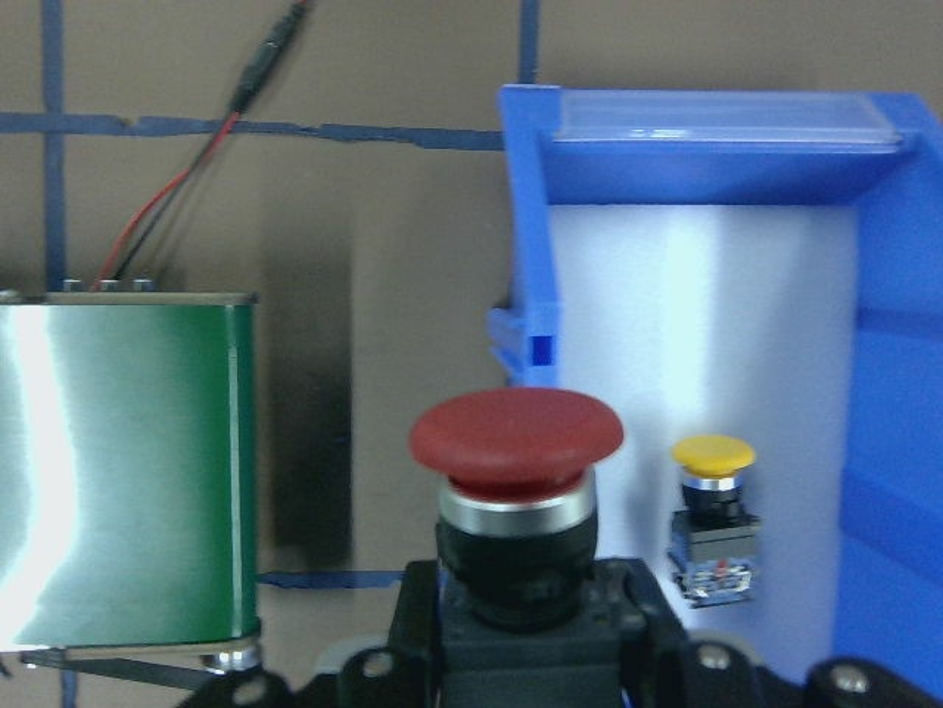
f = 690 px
Input: Find the true width of the yellow-capped button. Measure in cm.
Output: 3.7 centimetres
